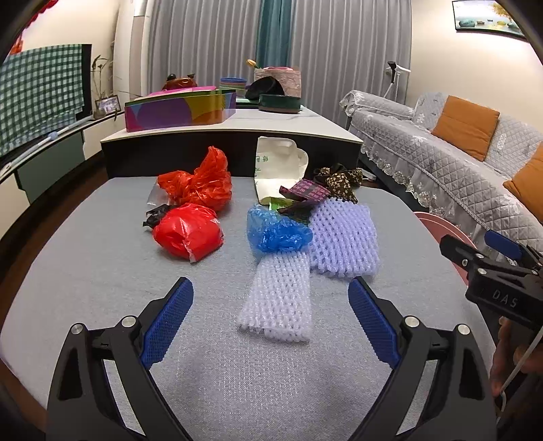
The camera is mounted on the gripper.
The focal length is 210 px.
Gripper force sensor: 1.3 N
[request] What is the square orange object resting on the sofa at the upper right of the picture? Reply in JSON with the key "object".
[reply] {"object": "cushion"}
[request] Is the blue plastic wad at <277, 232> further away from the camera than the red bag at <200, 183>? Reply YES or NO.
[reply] NO
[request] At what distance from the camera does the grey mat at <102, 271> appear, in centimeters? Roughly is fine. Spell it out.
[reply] Nineteen centimetres
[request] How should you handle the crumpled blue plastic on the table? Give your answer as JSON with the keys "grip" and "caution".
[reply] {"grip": "pinch a raised fold gently", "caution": "lift slowly so it doesn't tear or drag the things touching it"}
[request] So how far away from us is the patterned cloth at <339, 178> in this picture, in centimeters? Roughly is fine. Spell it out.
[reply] Thirty-three centimetres
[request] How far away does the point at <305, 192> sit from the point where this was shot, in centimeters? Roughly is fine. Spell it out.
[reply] Thirty-one centimetres
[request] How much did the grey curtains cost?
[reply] Can't tell from the photo.
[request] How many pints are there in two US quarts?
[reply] Four pints
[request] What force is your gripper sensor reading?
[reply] 1.3 N
